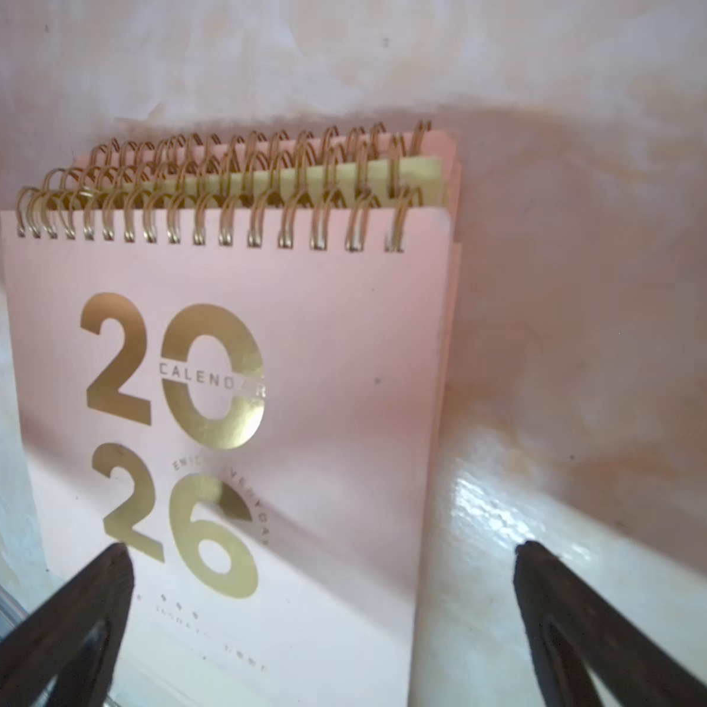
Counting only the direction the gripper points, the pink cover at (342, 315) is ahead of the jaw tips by 0.019m.
